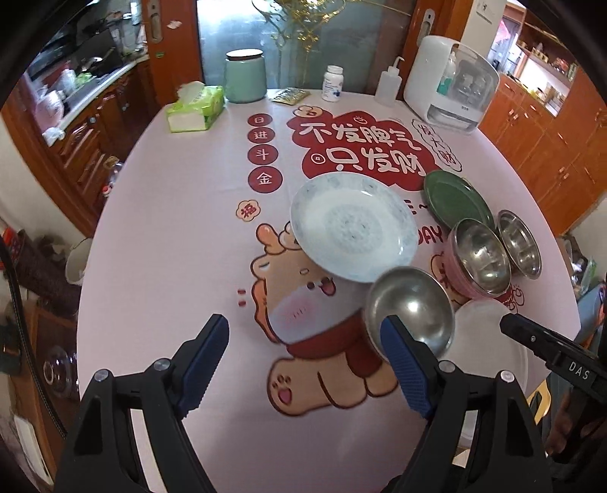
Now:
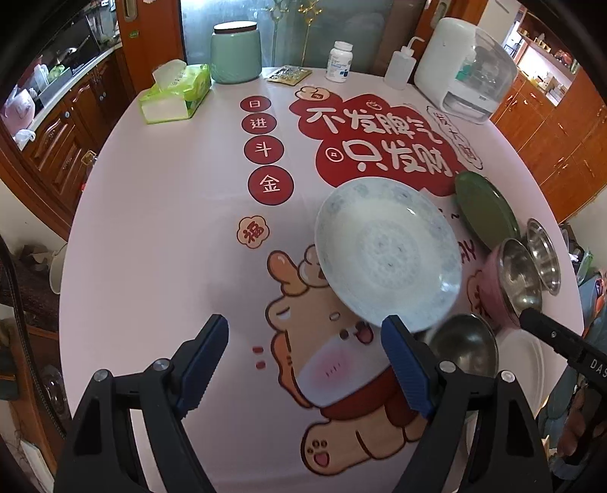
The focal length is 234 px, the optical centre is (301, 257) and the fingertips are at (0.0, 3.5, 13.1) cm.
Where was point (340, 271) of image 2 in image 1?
[310, 238]
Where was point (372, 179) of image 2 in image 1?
[344, 174]
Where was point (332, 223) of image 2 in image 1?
[306, 204]
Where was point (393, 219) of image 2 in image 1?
[360, 203]
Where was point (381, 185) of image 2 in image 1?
[352, 178]
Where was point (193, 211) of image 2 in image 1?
[205, 196]
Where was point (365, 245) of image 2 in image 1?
[333, 221]
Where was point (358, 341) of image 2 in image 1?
[322, 292]
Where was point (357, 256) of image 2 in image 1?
[325, 229]
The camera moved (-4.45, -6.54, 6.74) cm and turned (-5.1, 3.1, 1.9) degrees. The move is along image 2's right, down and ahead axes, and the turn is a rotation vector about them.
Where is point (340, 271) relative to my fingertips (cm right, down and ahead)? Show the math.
Match in image 1: (310, 238)
Lens distortion: small
Corrected for the turn = (310, 238) rotated by (5.1, -3.1, -1.9) degrees = (296, 217)
Shift in y = 217 - 271 = -54 px
Pixels from centre = 217 - 257 = -40 px
Depth = (focal length * move down - pixels from centre * move ahead) / shift = (234 * (-6.54) - (-40) * 6.74) / (-54) = (-1530.36 - (-269.6)) / (-54) = -1260.76 / (-54) = 23.3 cm
Right of the camera = (x - centre x) * depth / focal length = (340 - 301) * 23.3 / 234 = 3.9 cm
Down from the camera = (y - centre y) * depth / focal length = (271 - 257) * 23.3 / 234 = 1.4 cm
Offset = (right, down, depth) - fingertips = (3.9, 1.4, 23.3) - (0.0, 3.5, 13.1) = (3.9, -2.1, 10.2) cm
Would the fingertips close on that exact spot? no
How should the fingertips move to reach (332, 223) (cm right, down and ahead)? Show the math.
Match in image 1: (306, 204)
Lens distortion: small
Corrected for the turn = (306, 204) rotated by (5.1, -3.1, -1.9) degrees = (291, 182)
Shift in x = 291 - 332 = -41 px
Pixels from centre = 291 - 301 = -10 px
Depth = (focal length * move right - pixels from centre * move ahead) / shift = (234 * (-4.45) - (-10) * 6.74) / (-41) = (-1041.3 - (-67.4)) / (-41) = -973.9 / (-41) = 23.8 cm
Right of the camera = (x - centre x) * depth / focal length = (332 - 301) * 23.8 / 234 = 3.2 cm
Down from the camera = (y - centre y) * depth / focal length = (223 - 257) * 23.8 / 234 = -3.5 cm
Offset = (right, down, depth) - fingertips = (3.2, -3.5, 23.8) - (0.0, 3.5, 13.1) = (3.2, -7.0, 10.7) cm
Would the fingertips close on that exact spot? no
